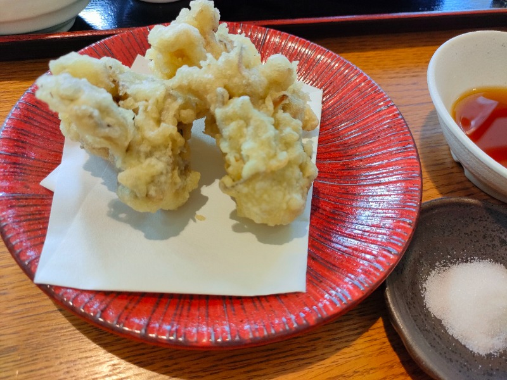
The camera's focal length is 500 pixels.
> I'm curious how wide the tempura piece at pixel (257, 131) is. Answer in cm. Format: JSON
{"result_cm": 4.6}
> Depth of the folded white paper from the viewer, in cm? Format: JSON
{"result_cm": 24.1}
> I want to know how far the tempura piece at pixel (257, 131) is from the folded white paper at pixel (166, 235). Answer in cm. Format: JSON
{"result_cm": 6.8}
